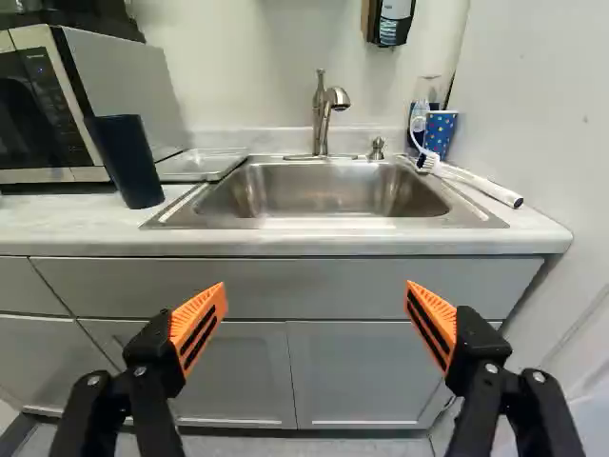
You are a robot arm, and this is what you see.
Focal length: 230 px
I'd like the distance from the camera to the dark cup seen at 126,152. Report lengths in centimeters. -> Its depth is about 41.1cm.
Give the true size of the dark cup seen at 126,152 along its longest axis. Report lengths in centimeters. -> Looks like 16.8cm.
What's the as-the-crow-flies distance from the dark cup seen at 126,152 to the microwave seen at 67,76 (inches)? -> Close to 7.6in.
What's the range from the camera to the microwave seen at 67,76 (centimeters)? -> The camera is 40.6cm from the microwave seen at 67,76.
